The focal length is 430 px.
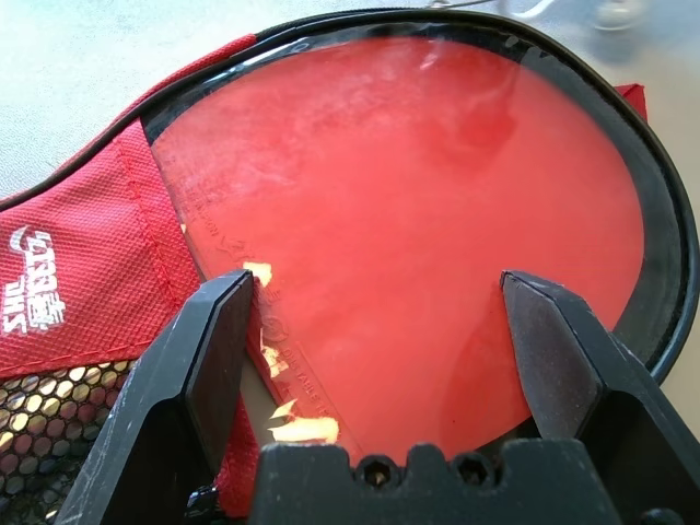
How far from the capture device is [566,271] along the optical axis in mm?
137

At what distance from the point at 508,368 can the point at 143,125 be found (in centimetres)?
14.7

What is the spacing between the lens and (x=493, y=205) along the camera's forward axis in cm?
14.6

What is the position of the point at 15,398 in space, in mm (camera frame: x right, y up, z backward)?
(-83, -35, -108)

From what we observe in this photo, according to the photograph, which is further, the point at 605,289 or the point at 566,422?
the point at 605,289

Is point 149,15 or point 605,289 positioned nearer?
point 605,289

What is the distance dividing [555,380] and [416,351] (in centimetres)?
3.8

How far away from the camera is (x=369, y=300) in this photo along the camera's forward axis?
0.424ft

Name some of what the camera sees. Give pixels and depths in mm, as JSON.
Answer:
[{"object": "ping-pong paddle", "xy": [417, 220], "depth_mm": 142}]

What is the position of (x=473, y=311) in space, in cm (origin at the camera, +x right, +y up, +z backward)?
(3.9, -1.5, -12.9)

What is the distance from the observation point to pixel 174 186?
0.143 metres

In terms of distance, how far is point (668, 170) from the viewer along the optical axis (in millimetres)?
146

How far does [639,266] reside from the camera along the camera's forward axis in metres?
0.139

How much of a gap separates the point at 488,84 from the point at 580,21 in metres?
0.074

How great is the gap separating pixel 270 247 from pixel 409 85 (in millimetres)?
84

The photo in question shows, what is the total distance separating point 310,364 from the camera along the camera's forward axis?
0.394ft

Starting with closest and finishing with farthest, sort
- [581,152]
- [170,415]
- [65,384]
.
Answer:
[170,415] → [65,384] → [581,152]

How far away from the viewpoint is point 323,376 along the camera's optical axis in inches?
4.69
